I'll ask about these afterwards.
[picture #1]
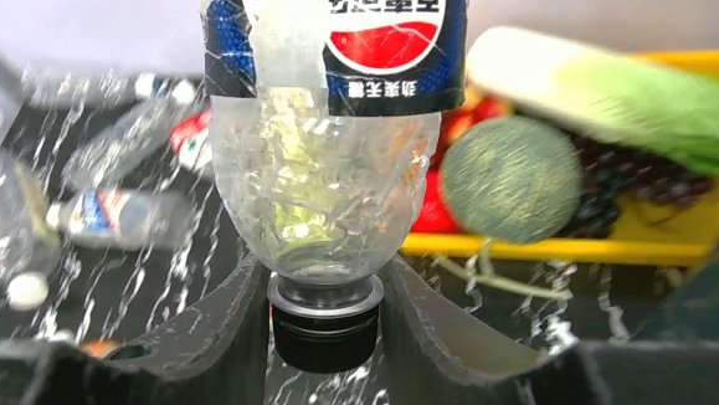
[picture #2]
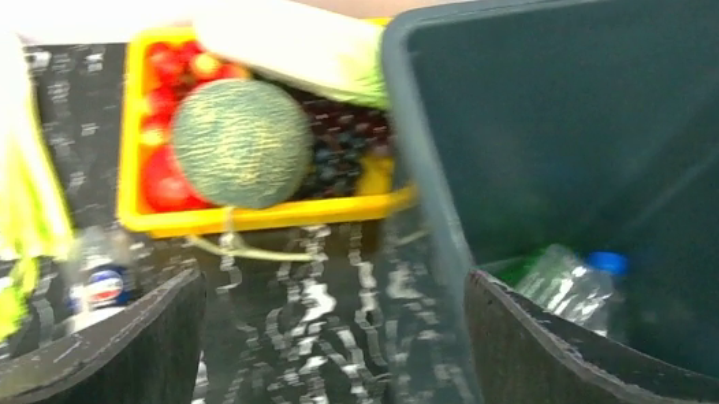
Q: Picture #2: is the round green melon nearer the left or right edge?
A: left
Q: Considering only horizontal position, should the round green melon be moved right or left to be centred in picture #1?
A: left
